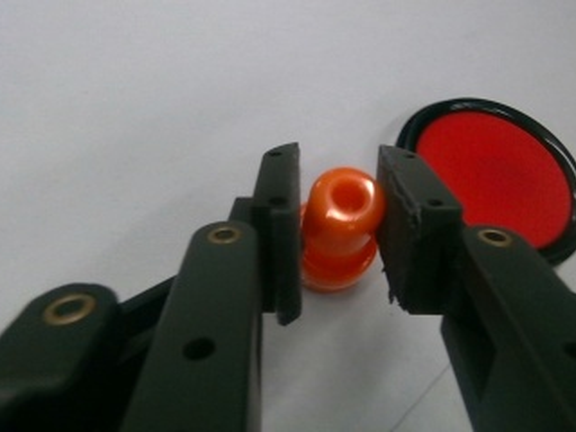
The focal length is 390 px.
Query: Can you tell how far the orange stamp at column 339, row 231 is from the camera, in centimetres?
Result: 9.3 centimetres
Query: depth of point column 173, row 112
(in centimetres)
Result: 14.0 centimetres
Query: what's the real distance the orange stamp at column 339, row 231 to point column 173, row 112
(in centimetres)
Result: 8.1 centimetres
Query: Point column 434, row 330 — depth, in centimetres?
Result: 11.2 centimetres
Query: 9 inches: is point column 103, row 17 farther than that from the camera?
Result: no
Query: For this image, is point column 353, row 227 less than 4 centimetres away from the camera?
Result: no
